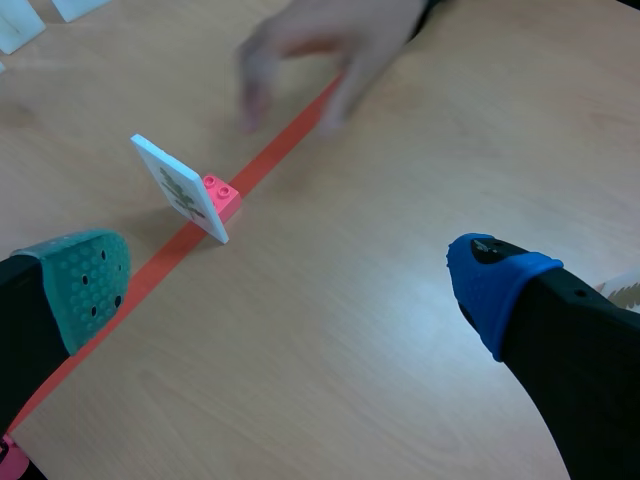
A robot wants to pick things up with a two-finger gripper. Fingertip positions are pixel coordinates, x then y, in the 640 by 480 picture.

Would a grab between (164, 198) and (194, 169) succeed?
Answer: Yes

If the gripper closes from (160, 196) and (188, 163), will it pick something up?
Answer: Yes

